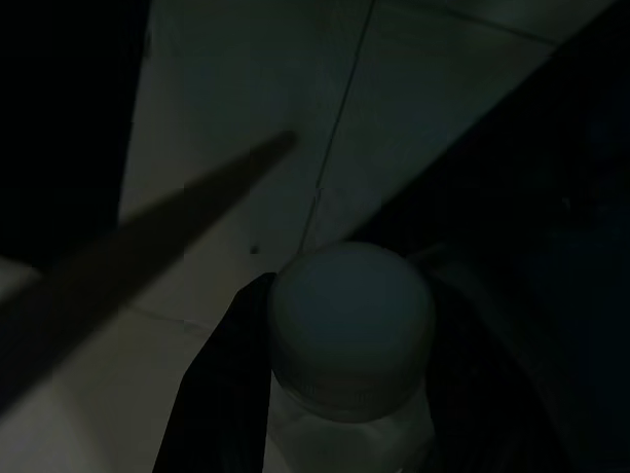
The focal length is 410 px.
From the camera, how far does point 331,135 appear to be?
60.2 centimetres

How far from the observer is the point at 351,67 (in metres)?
0.571

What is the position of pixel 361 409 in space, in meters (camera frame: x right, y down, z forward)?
(0.009, 0.034, 0.081)

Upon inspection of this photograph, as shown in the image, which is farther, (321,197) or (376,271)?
(321,197)

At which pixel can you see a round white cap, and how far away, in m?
[353, 320], 0.079 m

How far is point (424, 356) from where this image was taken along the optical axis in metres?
0.081

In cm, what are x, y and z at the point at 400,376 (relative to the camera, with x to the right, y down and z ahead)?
(1.6, 2.7, 7.9)

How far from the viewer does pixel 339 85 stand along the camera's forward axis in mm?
580

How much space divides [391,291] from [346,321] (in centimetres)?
1.2

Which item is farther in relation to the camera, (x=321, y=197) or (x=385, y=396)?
(x=321, y=197)

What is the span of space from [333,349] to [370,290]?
0.56 inches

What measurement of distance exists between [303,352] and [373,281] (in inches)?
0.79

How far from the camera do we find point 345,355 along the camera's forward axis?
0.251 ft

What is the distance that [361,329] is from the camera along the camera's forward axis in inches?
3.07

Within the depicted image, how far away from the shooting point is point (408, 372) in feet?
0.261

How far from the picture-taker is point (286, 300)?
0.084 m

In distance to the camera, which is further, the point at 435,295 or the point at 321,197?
the point at 321,197
